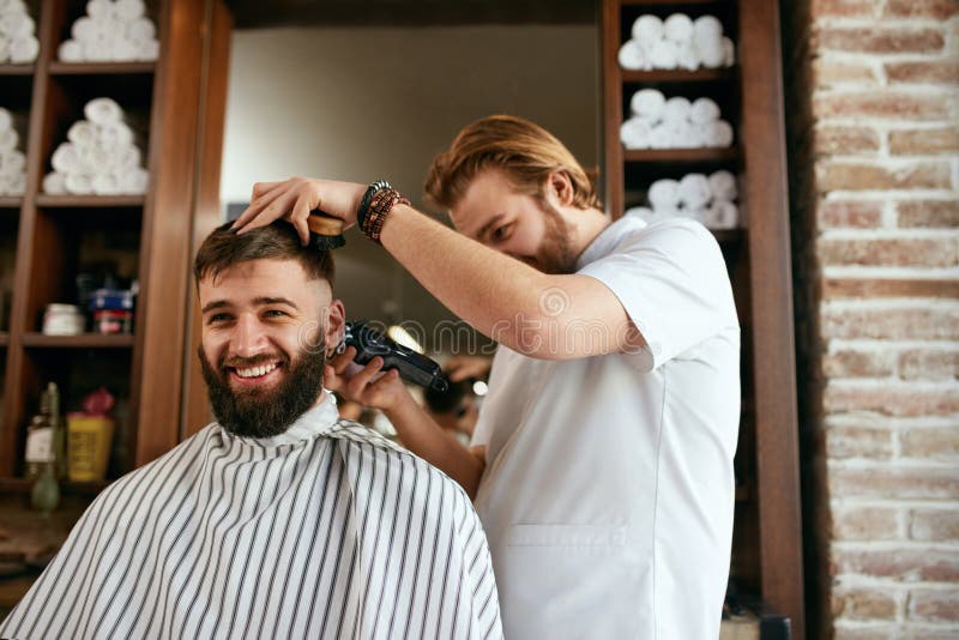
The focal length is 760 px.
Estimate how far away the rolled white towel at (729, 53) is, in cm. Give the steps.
Endpoints: (727, 36), (729, 67)
True size ≈ 9.6 cm
Size in pixels = √((729 − 727)² + (67 − 36)²) = 31 px
Depth = focal length × true size ÷ size in pixels = 760 × 9.6 ÷ 31 = 235.4 cm
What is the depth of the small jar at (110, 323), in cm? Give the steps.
Endpoints: (93, 321), (132, 321)
True size ≈ 12.7 cm
Size in pixels = 132 − 93 = 39 px
Depth = focal length × true size ÷ size in pixels = 760 × 12.7 ÷ 39 = 247.5 cm
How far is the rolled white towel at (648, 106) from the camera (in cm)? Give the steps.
Endpoints: (629, 104), (665, 104)
True size ≈ 11.1 cm
Size in pixels = 665 − 629 = 36 px
Depth = focal length × true size ÷ size in pixels = 760 × 11.1 ÷ 36 = 234.3 cm
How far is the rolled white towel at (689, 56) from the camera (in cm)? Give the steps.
Endpoints: (687, 41), (687, 70)
True size ≈ 9.0 cm
Size in pixels = 70 − 41 = 29 px
Depth = focal length × true size ÷ size in pixels = 760 × 9.0 ÷ 29 = 235.9 cm
